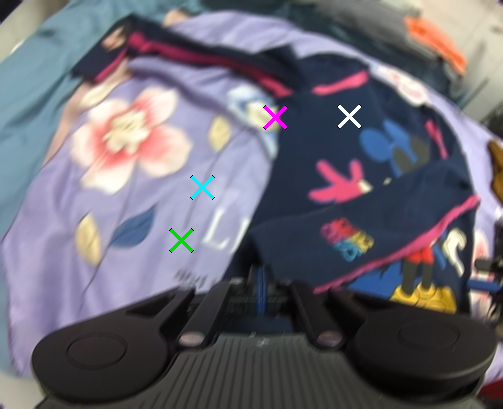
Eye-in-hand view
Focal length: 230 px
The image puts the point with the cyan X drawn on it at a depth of 236 millimeters.
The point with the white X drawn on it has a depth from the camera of 310 millimeters.
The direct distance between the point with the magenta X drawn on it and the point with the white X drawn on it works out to 117 millimeters.
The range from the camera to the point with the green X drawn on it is 213 millimeters.
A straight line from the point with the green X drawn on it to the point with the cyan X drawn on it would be 58 millimeters long.
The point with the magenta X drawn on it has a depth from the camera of 288 millimeters.
